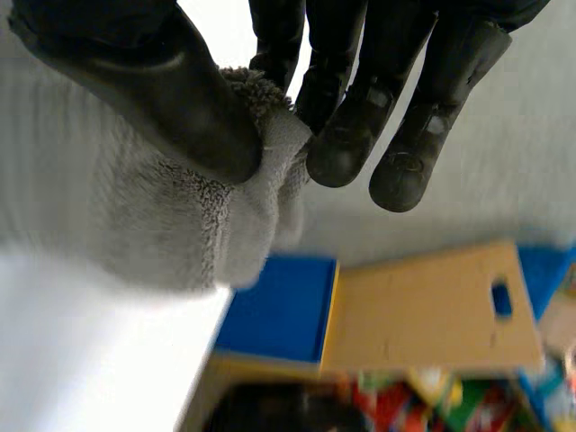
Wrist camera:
* **real distance point (495, 93) to point (481, 285):** 33.2cm
* **depth of point (481, 262):** 66.2cm
* **point (495, 93) compared to point (473, 207), nearer:** point (495, 93)
* **point (551, 76)-point (481, 285) closer to camera:** point (551, 76)
* **point (433, 323) depth estimate:** 62.4cm
* **3D dist point (372, 344) to point (481, 262):** 25.6cm
